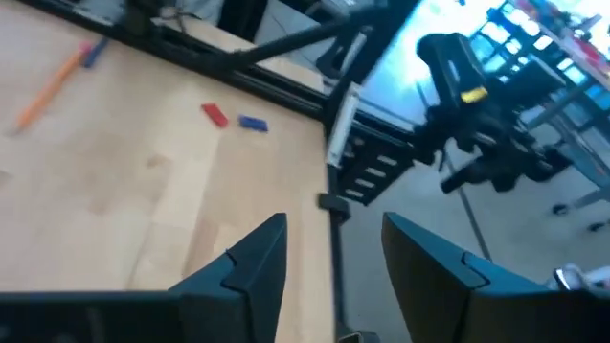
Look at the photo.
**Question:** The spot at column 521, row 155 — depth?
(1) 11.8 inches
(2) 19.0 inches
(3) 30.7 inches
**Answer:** 2

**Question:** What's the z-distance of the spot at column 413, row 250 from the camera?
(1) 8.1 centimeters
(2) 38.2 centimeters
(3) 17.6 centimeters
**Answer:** 1

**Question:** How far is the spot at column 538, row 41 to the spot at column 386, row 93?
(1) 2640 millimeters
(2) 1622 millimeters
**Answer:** 1

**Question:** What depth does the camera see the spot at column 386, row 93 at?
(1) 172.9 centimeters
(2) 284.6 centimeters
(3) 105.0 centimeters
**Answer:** 2

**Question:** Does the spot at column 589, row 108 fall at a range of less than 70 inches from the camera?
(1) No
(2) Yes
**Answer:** 1

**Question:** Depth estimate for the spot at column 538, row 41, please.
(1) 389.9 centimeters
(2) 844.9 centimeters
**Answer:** 1

